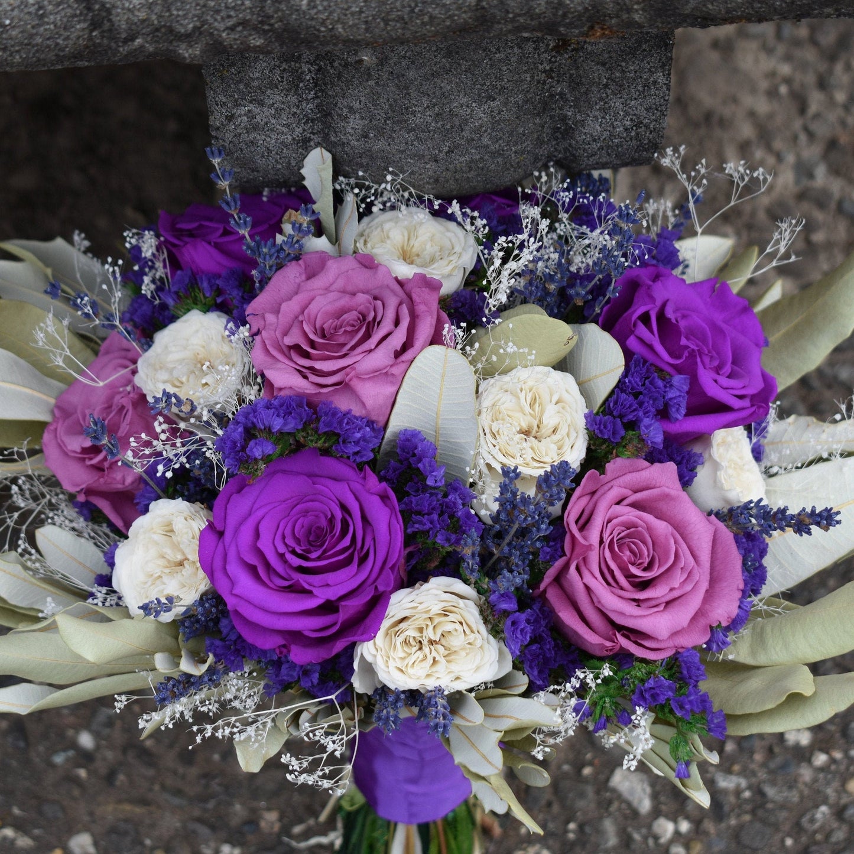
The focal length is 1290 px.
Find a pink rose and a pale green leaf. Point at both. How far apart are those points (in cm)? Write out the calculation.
Pink rose: pixel (640, 564), depth ≈ 38.9 cm
Pale green leaf: pixel (437, 410), depth ≈ 39.3 cm
Difference across the image ≈ 7.7 cm
Depth difference = 39.3 - 38.9 = 0.4 cm
Distance = sqrt(difference across the image^2 + depth difference^2) = sqrt(7.7^2 + 0.4^2) = 7.7 cm
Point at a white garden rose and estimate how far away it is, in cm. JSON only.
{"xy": [431, 642], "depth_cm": 39.1}
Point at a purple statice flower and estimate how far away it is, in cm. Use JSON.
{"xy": [431, 510], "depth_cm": 38.9}
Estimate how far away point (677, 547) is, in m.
0.39
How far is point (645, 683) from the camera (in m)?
0.40
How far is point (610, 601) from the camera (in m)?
0.38
